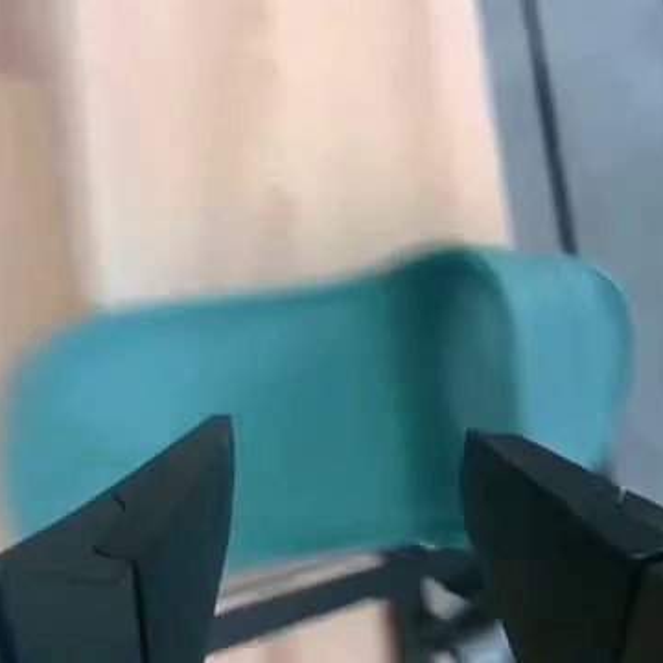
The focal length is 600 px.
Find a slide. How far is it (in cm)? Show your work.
Pixel: (326, 406)
Endpoints: (296, 287), (339, 548)
Size in the image = √((339 − 296)² + (548 − 287)²) = 265 px
Physical size ≈ 8.6 cm
Distance from the camera = focal length × physical size ÷ size in the image = 600 × 8.6 ÷ 265 = 19.5 cm
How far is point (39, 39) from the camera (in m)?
0.337
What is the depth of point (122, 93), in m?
0.204
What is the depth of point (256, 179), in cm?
22.4
